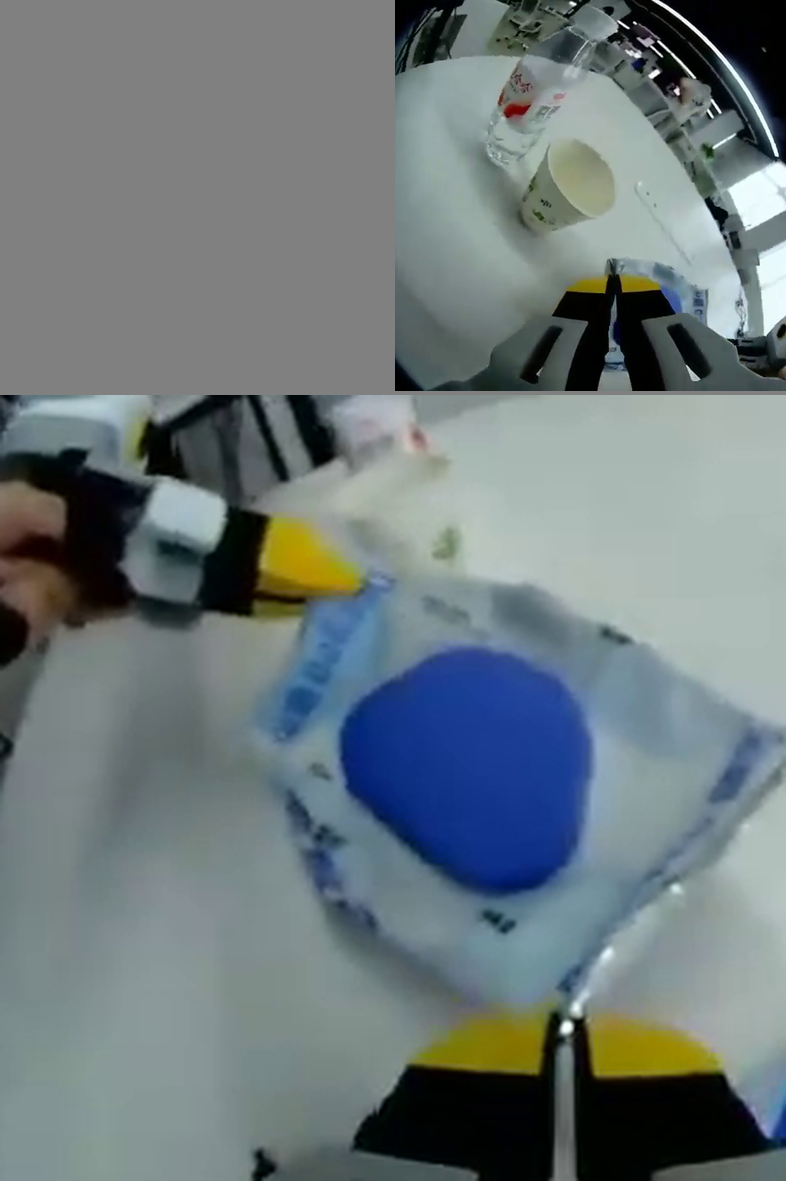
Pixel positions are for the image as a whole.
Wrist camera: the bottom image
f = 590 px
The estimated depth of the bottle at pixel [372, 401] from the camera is 304 mm.
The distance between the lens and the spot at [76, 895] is 301 mm.
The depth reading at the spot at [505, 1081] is 80 mm.
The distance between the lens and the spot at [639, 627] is 270 mm.
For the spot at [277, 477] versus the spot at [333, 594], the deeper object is the spot at [277, 477].
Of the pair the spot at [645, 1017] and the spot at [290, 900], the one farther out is the spot at [290, 900].
